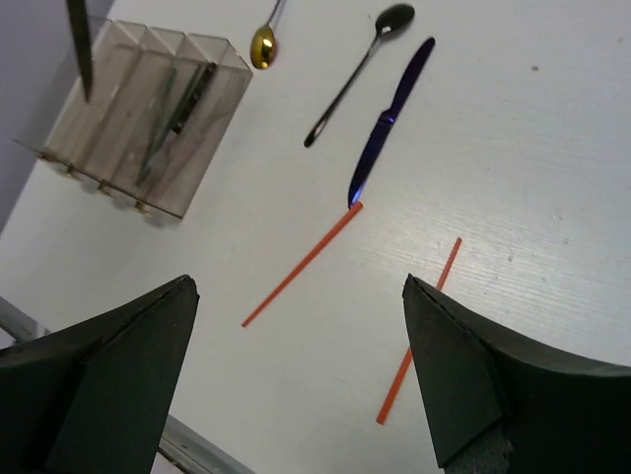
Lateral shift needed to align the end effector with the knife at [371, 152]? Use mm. right 65 mm
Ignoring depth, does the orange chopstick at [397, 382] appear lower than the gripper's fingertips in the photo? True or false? true
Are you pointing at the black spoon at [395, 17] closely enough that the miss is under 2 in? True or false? false
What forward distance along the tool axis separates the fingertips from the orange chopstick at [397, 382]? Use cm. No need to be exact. 4 cm
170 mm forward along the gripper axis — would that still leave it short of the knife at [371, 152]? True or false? true
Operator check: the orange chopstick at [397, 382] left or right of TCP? right
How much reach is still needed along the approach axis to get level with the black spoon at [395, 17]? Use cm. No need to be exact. 41 cm
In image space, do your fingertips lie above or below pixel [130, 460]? above
